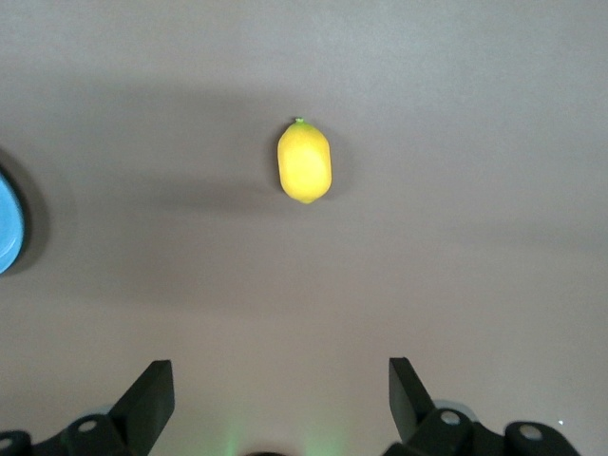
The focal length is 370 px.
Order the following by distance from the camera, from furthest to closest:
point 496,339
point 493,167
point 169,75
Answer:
point 496,339
point 493,167
point 169,75

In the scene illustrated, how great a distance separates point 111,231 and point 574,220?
1.946ft

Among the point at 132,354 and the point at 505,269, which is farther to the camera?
the point at 132,354

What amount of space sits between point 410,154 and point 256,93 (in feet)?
0.627

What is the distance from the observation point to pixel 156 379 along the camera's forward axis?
0.131 meters

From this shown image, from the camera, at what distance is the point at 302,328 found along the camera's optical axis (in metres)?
0.530

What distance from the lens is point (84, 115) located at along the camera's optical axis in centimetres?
41.7

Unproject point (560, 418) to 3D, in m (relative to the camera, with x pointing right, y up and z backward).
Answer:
(0.418, -0.310, -0.598)

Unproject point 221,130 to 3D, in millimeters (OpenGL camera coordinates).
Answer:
(-97, 114, -423)

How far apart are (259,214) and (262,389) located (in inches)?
11.64

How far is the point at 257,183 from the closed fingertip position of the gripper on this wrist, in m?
0.310

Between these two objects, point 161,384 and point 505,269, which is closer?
point 161,384

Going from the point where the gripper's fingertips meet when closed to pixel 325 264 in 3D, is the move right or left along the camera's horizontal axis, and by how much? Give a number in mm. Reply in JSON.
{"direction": "right", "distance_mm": 36}

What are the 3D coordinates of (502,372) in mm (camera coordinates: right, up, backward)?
(302, -221, -562)

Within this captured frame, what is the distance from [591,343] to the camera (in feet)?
1.767

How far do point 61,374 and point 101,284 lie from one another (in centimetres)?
19.2

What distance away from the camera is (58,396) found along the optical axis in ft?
1.925

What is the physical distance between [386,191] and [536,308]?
28.4 centimetres

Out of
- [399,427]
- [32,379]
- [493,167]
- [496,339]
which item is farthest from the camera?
[32,379]

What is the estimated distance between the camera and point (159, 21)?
380 mm

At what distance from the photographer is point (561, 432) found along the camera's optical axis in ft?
2.005

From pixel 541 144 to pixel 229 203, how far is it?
379mm

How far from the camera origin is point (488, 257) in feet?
1.588

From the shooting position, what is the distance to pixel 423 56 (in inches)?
15.41

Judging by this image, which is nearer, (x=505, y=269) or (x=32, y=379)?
(x=505, y=269)

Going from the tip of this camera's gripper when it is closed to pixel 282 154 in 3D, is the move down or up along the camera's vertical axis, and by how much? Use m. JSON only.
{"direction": "up", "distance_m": 0.139}

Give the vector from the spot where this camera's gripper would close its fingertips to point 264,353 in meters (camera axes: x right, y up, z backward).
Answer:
(-0.052, -0.126, -0.384)
